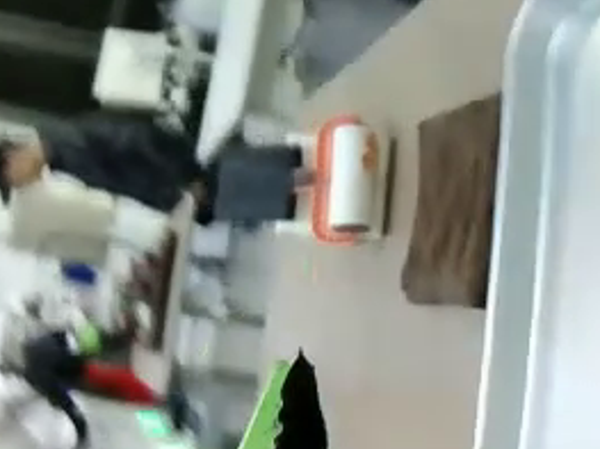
Which object, pixel (176,224) or the silver tray at (573,329), has more distance to the camera? Answer: Pixel (176,224)
Depth reading at pixel (325,194) in centimetres? No need to be exact. Answer: Around 83 cm
In this picture, how far from the camera is pixel (400,115) in centimetres? No need to be exact. Answer: Around 83 cm
Pixel (179,377) — depth in centimetres? No need to be exact. Answer: Around 285 cm
Between pixel (23,260) and pixel (566,245), what's closest to the camera? Answer: Pixel (566,245)
Let me know whether pixel (553,327) is farther from the camera than 70 cm. Answer: No
If you measured straight from the silver tray at (573,329) to pixel (566,245) with a ruler, what would you get in centimetres? No need to be exact. Answer: Around 6 cm
